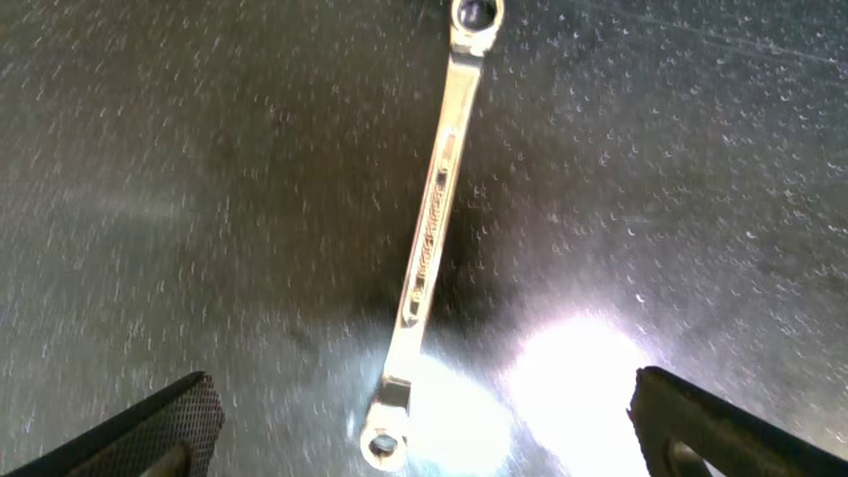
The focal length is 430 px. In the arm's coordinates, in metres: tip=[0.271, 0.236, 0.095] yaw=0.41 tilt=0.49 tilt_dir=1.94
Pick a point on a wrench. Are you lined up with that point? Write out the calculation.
Wrench: at (433, 227)
Spot straight below the gripper: (424, 327)
Error right in the picture ≈ 0.004 m
Error up in the picture ≈ 0.043 m
Picture right, in the arm's axes = (cos(yaw), sin(yaw)) = (cos(0.41), sin(0.41)) = (0.917, 0.399)
Picture up, in the arm's axes = (-sin(yaw), cos(yaw)) = (-0.399, 0.917)
Move = error right * picture right + error up * picture up = 0.004 * (0.917, 0.399) + 0.043 * (-0.399, 0.917) = (-0.013, 0.041) m
Goal = tip + move = (0.271, 0.236) + (-0.013, 0.041) = (0.258, 0.277) m
Distance to move = sqrt((-0.013)^2 + 0.041^2) = 0.043 m
Lined up (within 0.02 m)? 0.043 >= 0.02, so no
